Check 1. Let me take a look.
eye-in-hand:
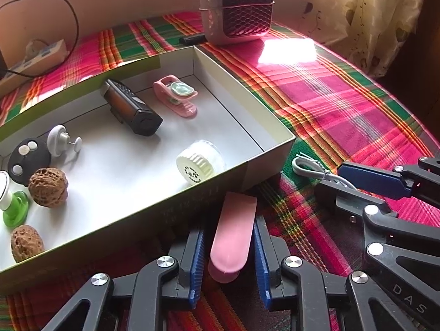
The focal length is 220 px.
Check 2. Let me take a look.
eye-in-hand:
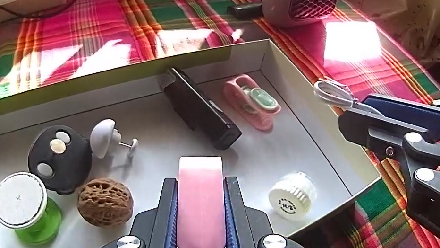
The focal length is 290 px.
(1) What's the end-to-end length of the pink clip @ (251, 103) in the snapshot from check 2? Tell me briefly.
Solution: 4.8cm, roughly.
